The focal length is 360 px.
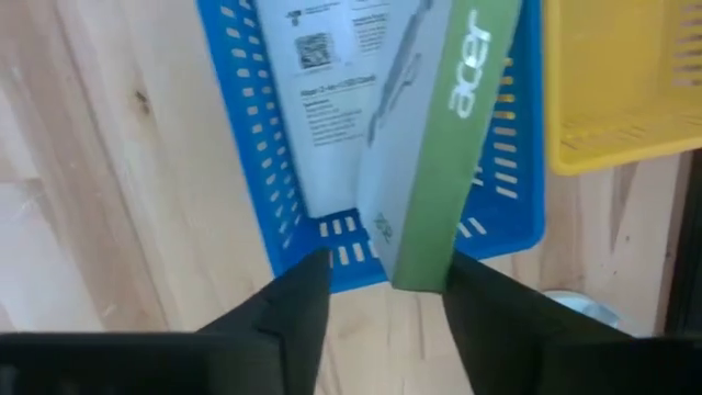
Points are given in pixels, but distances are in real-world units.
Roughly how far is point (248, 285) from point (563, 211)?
0.632 feet

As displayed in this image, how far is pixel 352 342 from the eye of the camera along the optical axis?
0.728 feet

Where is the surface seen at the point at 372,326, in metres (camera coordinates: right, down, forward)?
(0.013, 0.078, 0.221)

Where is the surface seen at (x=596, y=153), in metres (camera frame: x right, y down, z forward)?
(0.105, -0.020, 0.151)

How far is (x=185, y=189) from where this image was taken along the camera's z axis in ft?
0.598

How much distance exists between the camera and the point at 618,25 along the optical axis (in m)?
0.184

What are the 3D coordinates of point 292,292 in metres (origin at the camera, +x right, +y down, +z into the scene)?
(-0.012, 0.019, 0.075)

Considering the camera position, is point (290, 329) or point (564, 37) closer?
point (290, 329)

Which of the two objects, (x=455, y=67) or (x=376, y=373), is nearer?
(x=455, y=67)

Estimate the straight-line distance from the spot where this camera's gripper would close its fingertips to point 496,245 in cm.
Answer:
6.3

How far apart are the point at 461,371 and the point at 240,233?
17.4cm

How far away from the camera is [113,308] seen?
0.195 m

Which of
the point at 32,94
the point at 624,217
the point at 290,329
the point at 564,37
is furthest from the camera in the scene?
the point at 624,217

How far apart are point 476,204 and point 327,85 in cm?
8.8

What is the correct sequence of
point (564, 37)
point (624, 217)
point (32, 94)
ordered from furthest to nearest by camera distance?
point (624, 217) → point (564, 37) → point (32, 94)

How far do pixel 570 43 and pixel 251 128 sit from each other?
0.554 ft

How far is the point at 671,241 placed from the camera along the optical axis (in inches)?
9.15

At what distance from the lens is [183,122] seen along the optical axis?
173 millimetres

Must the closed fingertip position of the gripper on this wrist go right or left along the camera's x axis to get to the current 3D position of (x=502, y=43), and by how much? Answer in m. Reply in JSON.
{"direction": "right", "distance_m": 0.020}

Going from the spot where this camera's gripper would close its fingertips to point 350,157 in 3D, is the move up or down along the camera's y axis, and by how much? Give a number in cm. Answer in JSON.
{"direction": "up", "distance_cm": 3.9}

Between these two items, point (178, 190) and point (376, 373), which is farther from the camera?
point (376, 373)

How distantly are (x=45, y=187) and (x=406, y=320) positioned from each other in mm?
208

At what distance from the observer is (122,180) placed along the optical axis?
177mm

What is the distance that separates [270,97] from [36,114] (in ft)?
0.367

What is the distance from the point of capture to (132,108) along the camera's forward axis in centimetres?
16.9

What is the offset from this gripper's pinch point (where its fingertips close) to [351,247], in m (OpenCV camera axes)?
(-0.011, 0.003, 0.050)

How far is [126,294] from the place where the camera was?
193 millimetres
